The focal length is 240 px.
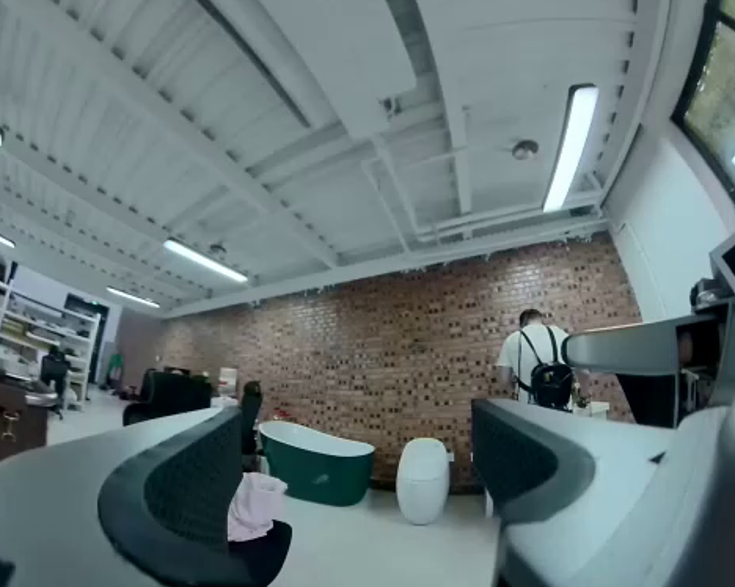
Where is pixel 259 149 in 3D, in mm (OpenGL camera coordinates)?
(-912, 1221, -1709)

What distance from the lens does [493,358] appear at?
2.19 metres

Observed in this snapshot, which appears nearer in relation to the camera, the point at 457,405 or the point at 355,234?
the point at 457,405

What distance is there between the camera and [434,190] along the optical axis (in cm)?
224.3

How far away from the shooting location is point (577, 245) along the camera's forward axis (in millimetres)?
2153

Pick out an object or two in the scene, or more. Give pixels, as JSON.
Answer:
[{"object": "pink garment", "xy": [252, 504]}]

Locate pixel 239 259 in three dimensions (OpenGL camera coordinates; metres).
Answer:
(-2.037, 0.533, -3.462)

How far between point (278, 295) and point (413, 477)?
3065 millimetres

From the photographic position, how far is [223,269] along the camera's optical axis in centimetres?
279.5

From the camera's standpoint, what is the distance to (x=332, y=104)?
3.698 feet

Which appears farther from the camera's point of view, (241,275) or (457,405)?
(241,275)

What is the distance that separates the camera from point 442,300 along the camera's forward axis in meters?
2.60

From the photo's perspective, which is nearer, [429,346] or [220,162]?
[220,162]

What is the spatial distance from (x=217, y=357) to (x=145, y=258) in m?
2.19

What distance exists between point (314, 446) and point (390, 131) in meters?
3.22

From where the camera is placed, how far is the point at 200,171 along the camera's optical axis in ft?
5.98

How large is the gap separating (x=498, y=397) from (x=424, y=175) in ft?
7.44

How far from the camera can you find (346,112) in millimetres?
1180
